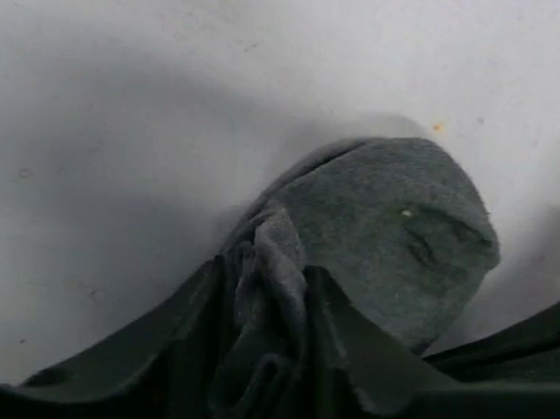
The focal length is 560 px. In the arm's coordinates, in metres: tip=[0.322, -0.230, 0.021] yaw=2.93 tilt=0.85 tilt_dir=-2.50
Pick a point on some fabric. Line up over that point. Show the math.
Fabric: pixel (384, 213)
Where the gripper would land: (244, 263)
Error right in the picture ≈ 0.038 m
Error up in the picture ≈ 0.012 m
Picture right, in the arm's axes = (cos(yaw), sin(yaw)) = (cos(2.93), sin(2.93)) = (-0.978, 0.210)
Picture up, in the arm's axes = (-sin(yaw), cos(yaw)) = (-0.210, -0.978)
Move = error right * picture right + error up * picture up = 0.038 * (-0.978, 0.210) + 0.012 * (-0.210, -0.978) = (-0.040, -0.004) m
Goal = tip + move = (0.322, -0.230) + (-0.040, -0.004) = (0.282, -0.234) m
Length of the move = sqrt((-0.040)^2 + (-0.004)^2) = 0.040 m
Lined up to begin with (within 0.02 m)? 0.040 >= 0.02, so no
